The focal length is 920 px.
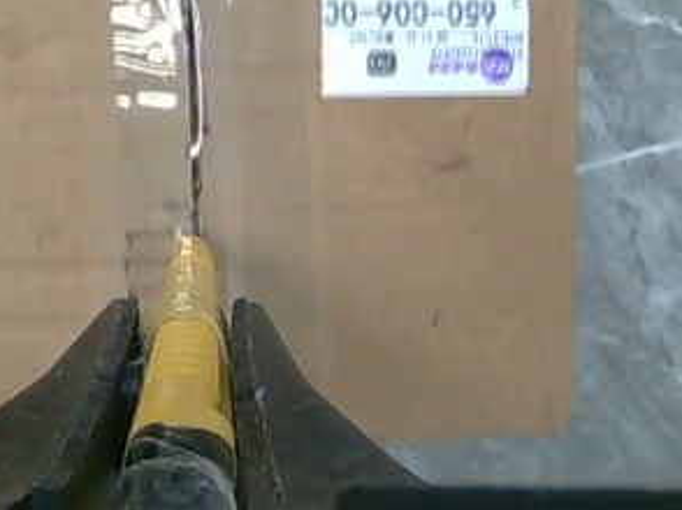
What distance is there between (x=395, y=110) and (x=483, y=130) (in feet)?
0.073

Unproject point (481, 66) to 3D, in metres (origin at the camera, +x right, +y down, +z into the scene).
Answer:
(0.033, -0.045, 0.219)

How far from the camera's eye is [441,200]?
220 mm

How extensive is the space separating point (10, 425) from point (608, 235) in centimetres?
38.1

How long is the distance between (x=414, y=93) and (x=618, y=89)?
243 millimetres

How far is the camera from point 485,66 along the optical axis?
0.720ft

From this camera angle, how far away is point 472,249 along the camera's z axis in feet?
0.731

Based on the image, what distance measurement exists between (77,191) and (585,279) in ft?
0.963

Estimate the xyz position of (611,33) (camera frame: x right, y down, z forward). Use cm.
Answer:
(12.1, -10.0, 42.6)

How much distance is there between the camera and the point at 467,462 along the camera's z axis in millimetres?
435

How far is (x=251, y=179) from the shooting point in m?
0.208

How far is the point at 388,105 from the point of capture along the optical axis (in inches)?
8.44

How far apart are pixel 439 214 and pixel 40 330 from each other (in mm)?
96

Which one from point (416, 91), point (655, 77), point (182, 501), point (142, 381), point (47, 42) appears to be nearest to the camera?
point (182, 501)

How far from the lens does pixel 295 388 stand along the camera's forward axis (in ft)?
0.349

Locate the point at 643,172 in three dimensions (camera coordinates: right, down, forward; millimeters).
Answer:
(137, -38, 438)

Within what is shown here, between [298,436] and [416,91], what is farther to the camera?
[416,91]

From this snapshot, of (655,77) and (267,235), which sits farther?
(655,77)

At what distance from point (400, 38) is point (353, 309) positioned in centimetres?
6.4

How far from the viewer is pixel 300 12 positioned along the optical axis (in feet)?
0.679

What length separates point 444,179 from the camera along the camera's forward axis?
219mm

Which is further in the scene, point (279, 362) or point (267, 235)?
point (267, 235)

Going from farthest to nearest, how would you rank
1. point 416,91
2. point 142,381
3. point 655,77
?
1. point 655,77
2. point 416,91
3. point 142,381
